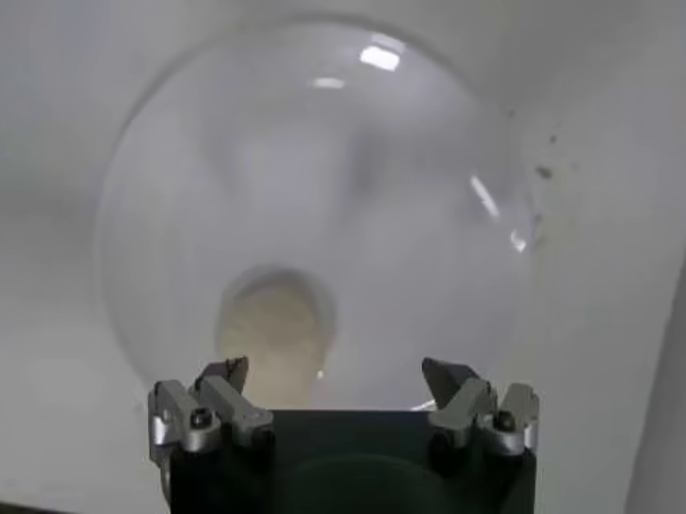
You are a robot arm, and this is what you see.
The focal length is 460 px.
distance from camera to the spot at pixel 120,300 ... 327 millimeters
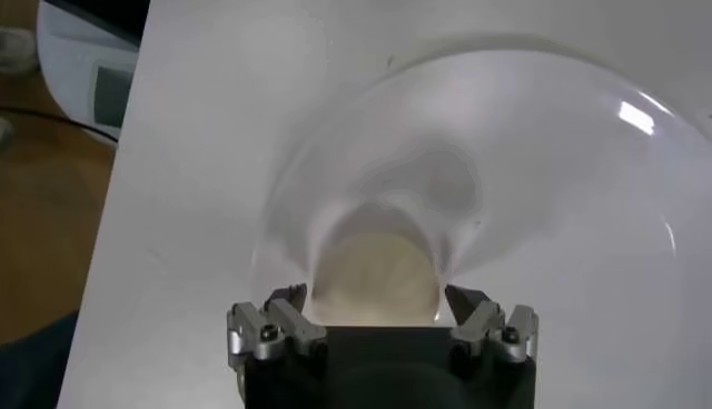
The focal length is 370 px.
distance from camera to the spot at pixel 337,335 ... 166 millimeters
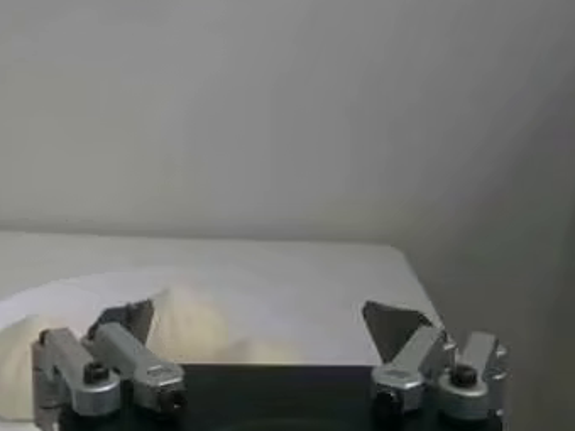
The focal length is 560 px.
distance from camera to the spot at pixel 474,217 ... 703 millimeters
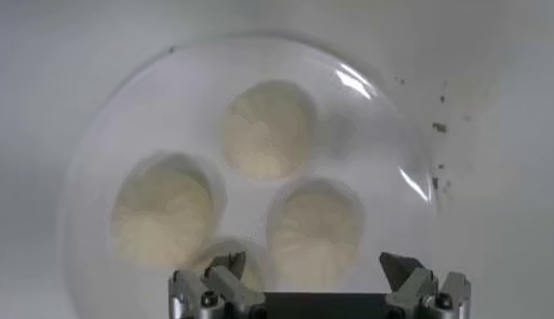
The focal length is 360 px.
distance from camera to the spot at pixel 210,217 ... 316 millimeters
